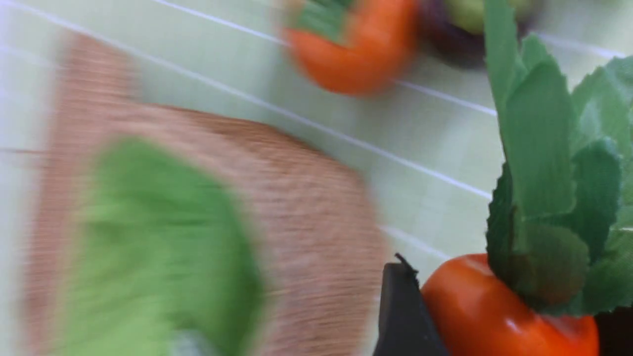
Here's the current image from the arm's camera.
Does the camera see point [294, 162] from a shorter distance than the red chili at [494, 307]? no
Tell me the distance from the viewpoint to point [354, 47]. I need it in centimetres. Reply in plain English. Depth: 24.0 centimeters.
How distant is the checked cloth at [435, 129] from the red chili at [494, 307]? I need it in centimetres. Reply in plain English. Approximately 20.9 centimeters.
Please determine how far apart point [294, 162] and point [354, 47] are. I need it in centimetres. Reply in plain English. I'd say 7.1 centimeters.
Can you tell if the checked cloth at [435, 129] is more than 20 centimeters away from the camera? yes
